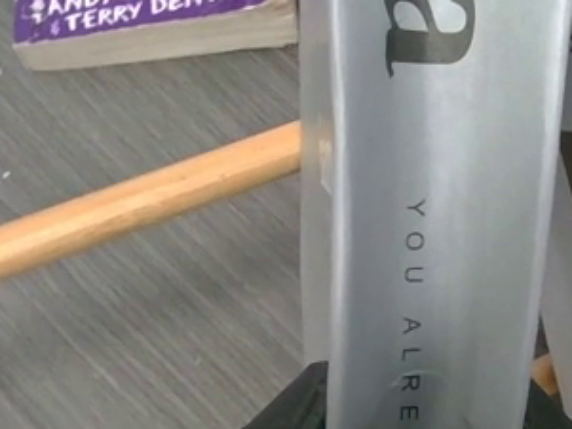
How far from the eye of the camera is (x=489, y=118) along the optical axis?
0.304ft

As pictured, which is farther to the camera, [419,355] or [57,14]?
[57,14]

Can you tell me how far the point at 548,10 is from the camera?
0.091 m

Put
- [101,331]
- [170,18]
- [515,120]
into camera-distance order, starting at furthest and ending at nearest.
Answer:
[170,18] > [101,331] > [515,120]

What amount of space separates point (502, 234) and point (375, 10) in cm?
2.9

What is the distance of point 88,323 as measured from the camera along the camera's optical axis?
1.212 ft

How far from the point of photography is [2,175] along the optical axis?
404 millimetres

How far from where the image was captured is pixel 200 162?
0.250 m

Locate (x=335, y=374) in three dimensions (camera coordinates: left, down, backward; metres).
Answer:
(-0.006, 0.019, -0.099)

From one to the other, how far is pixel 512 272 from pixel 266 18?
31.9 centimetres

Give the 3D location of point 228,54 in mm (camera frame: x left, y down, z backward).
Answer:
(25, -77, -419)

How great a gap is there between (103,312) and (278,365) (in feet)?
0.261

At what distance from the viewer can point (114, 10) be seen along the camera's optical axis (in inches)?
16.01

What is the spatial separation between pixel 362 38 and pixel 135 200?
160 millimetres

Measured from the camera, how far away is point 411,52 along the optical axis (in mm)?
93

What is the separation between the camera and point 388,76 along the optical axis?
94 mm

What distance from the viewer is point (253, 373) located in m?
0.351

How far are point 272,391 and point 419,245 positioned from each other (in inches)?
10.34

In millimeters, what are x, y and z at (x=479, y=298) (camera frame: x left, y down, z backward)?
(-23, 10, -95)

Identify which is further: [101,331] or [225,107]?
[225,107]

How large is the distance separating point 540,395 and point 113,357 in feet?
0.885

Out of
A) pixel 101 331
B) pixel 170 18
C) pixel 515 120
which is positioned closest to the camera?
pixel 515 120
